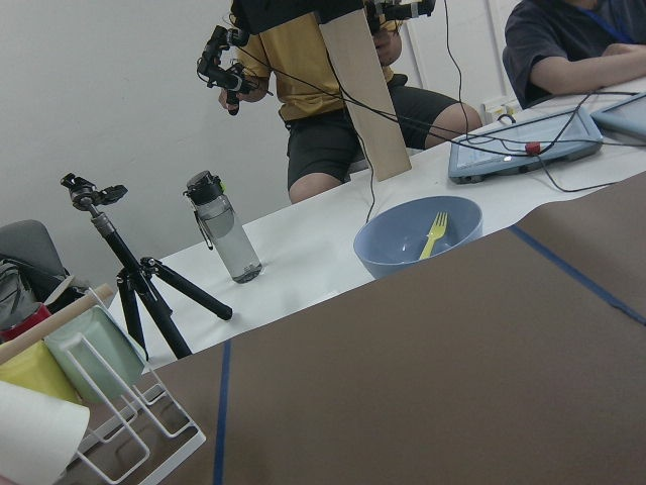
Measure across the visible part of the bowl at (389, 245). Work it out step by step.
Real size ≈ 19.1 cm
Opposite edges: (357, 254), (478, 206)
Size in pixels = √((478 - 357)² + (254 - 206)²) = 130 px
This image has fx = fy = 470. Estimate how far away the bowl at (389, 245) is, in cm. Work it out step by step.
Distance = focal length × real size / size in pixels = 470 × 19.1 / 130 = 69.1 cm
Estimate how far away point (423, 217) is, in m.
0.772
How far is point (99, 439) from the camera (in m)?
0.508
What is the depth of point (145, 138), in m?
2.241
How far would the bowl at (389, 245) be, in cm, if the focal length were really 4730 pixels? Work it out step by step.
Distance = focal length × real size / size in pixels = 4730 × 19.1 / 130 = 694.9 cm
